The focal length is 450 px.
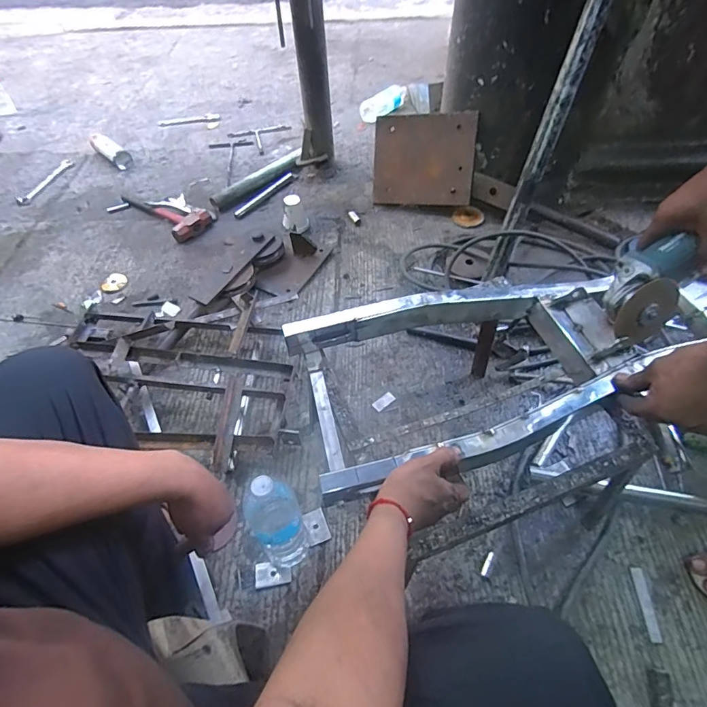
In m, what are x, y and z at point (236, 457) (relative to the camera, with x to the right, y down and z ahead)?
(-0.240, 0.213, 0.915)

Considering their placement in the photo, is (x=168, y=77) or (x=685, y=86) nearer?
(x=685, y=86)

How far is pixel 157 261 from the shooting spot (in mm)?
1340

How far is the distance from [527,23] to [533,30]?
0.080 ft

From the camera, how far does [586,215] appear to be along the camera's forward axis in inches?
53.72

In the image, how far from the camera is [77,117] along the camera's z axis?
2.007m

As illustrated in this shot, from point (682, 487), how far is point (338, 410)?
2.275 feet

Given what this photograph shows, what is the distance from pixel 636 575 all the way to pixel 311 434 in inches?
25.07

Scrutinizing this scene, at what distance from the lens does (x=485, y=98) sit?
1237mm

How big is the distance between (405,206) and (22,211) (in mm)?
1306

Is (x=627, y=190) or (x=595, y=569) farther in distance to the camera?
(x=627, y=190)

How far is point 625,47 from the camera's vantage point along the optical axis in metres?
1.130

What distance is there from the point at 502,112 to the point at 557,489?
109.1 centimetres

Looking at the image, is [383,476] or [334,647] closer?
[334,647]

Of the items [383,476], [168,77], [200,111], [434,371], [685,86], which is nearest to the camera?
[383,476]

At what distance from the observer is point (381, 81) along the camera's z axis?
6.809ft

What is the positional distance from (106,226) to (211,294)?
605mm

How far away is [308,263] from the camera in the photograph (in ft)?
4.179

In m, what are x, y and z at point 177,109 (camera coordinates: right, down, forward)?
(-0.790, -1.095, 2.006)

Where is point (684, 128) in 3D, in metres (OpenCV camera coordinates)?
(0.939, -0.639, 1.270)

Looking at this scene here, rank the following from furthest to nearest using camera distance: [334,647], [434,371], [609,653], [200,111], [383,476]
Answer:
[200,111] → [434,371] → [609,653] → [383,476] → [334,647]

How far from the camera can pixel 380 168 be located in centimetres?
141.5

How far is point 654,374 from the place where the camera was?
524 mm
